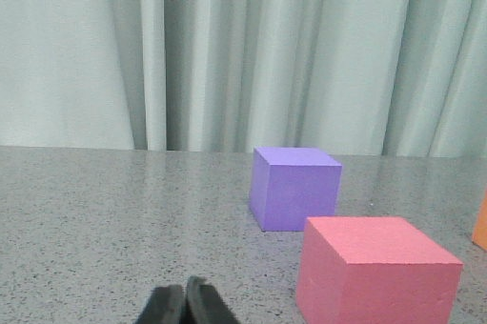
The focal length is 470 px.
the purple cube at x=294, y=180 width estimate	79 mm
distance the purple cube at x=294, y=180 to the pink-red cube at x=377, y=286	167 mm
